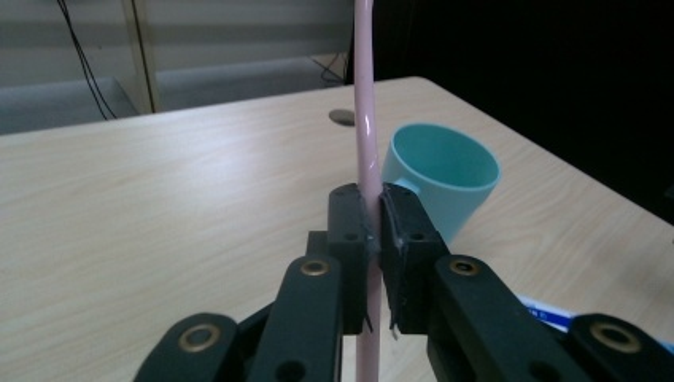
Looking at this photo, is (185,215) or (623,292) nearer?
(185,215)

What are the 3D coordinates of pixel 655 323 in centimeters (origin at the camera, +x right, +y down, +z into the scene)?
(28.3, 11.8, 30.3)

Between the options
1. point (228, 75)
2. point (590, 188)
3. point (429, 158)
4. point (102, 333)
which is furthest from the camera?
point (228, 75)

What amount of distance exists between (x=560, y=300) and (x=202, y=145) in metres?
0.383

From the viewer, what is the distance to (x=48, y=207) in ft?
0.918

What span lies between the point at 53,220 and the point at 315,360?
1.032 ft

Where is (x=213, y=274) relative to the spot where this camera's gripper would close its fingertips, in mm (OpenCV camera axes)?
(-104, 57, 149)

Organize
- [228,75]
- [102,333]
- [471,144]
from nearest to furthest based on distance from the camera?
[102,333], [471,144], [228,75]

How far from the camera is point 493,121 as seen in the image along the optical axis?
0.559 meters

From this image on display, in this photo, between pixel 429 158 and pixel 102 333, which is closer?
pixel 102 333

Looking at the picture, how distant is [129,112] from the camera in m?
1.379

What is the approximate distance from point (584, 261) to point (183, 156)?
42.5cm

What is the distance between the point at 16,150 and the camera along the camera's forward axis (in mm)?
322

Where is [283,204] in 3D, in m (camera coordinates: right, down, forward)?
(-0.050, 0.013, 0.332)

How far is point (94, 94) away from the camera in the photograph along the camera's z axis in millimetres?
1241

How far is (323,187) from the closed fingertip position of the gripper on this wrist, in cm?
25.0

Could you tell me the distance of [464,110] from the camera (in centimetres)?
57.2

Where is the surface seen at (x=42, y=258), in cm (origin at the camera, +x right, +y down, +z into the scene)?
(-21.2, 4.9, 24.6)

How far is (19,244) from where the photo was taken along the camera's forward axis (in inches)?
9.89

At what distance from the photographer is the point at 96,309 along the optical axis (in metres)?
0.226

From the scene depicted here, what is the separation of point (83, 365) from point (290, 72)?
212.8cm

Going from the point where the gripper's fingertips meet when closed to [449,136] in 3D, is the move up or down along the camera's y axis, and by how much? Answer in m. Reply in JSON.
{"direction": "up", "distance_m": 0.053}

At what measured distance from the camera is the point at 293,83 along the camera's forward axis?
6.728ft

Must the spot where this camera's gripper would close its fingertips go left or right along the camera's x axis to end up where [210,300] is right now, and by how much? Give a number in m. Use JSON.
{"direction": "left", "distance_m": 0.100}

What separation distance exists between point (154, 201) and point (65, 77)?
115.4 cm

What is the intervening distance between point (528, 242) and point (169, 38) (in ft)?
4.514

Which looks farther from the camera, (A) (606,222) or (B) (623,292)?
(A) (606,222)
